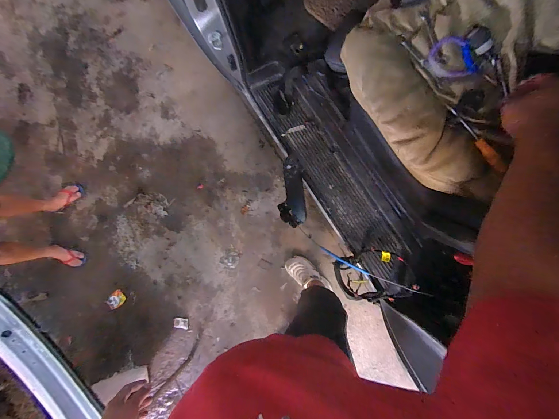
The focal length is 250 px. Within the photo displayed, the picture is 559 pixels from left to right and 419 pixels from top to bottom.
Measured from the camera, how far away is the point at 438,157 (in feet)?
1.725

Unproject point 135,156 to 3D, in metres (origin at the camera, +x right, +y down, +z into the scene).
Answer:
(-0.899, -0.334, 1.556)

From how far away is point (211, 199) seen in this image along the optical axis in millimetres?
1501

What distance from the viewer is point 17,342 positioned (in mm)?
688

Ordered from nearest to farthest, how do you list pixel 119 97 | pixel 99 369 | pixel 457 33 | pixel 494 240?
pixel 494 240, pixel 457 33, pixel 99 369, pixel 119 97

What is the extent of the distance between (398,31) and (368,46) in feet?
0.216

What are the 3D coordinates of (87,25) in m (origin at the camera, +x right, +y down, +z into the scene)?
(-1.299, -1.245, 1.686)

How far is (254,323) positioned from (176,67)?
165.2cm

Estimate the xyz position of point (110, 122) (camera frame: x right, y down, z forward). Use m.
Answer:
(-1.094, -0.563, 1.612)

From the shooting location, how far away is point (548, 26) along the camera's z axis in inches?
19.09

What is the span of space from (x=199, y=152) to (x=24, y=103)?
136.5cm

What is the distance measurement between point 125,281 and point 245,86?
1.346 m

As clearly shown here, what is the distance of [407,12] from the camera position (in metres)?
0.521

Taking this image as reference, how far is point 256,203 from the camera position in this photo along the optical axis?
4.848ft

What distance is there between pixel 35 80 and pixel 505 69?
2.587m

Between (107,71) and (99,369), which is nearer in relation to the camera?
(99,369)

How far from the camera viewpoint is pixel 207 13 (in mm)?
736

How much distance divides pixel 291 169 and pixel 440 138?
62.5 centimetres

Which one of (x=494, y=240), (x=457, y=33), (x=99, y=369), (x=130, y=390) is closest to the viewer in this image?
(x=494, y=240)

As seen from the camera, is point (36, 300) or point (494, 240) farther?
point (36, 300)

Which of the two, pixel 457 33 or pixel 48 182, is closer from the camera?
pixel 457 33

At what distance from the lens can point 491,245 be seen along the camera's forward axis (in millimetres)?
341

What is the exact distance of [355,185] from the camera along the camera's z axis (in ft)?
3.099
